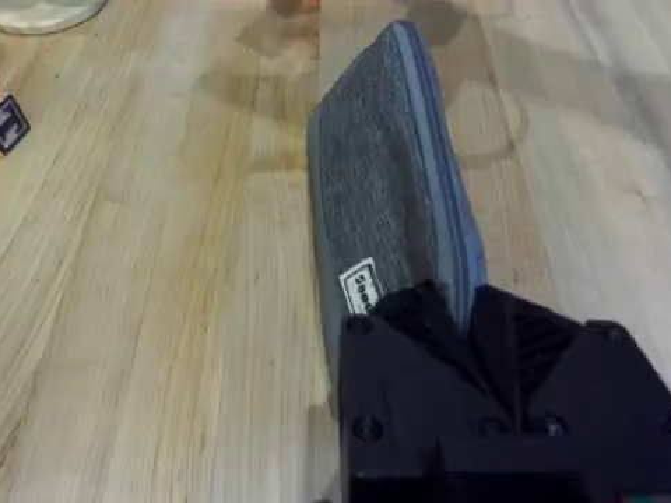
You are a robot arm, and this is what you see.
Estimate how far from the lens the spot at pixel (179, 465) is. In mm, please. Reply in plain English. In camera coordinates, the spot at pixel (179, 465) has a depth of 227 mm.
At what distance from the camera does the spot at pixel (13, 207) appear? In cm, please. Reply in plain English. Looking through the camera, the spot at pixel (13, 207) is about 30.4 cm away.
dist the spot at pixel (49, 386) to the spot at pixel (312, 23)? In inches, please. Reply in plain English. distance from the spot at pixel (49, 386) to the spot at pixel (312, 23) is roughly 13.2 in
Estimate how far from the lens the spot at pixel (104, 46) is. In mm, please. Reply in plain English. The spot at pixel (104, 46) appears at a camera distance of 395 mm.
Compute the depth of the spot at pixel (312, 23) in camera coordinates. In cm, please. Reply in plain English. The distance between the lens and the spot at pixel (312, 23) is 42.7 cm.
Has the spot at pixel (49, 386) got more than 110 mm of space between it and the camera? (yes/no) Yes.
